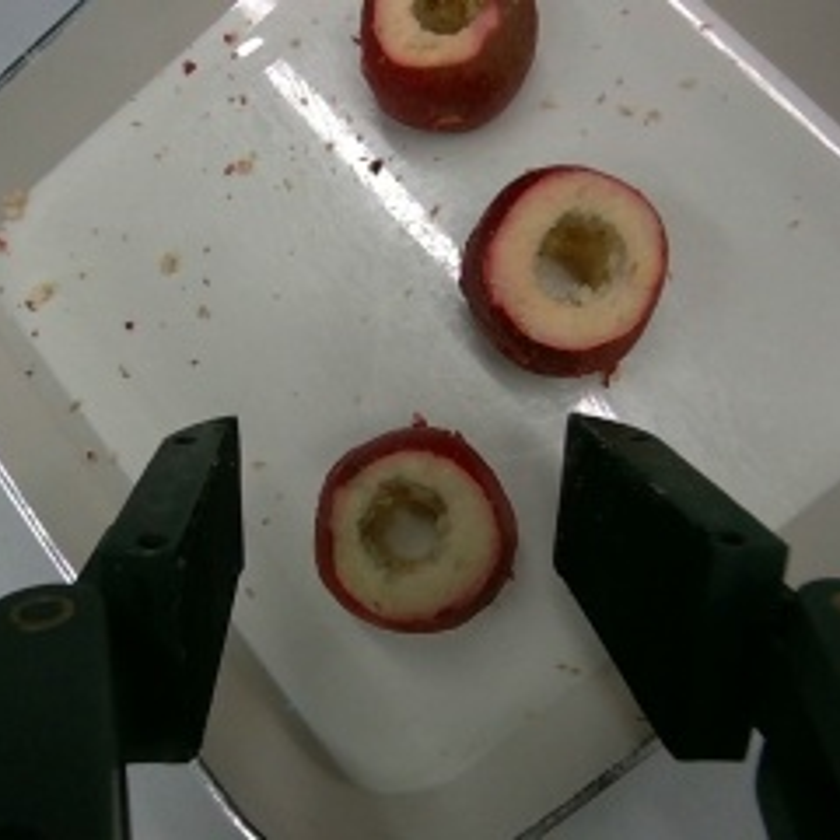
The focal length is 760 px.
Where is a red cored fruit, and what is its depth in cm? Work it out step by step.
Location: (414, 516)
Edges: (324, 576), (503, 487)
Apparent span = √((503 - 324)² + (576 - 487)²) = 200 px
True span ≈ 2.9 cm
Distance from the camera = focal length · true span / apparent span = 760 · 2.9 / 200 = 11.0 cm
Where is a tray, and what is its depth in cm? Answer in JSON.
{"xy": [183, 229], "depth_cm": 14.2}
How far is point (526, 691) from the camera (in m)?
0.122
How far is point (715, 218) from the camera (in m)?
0.124
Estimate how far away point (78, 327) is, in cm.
14.4
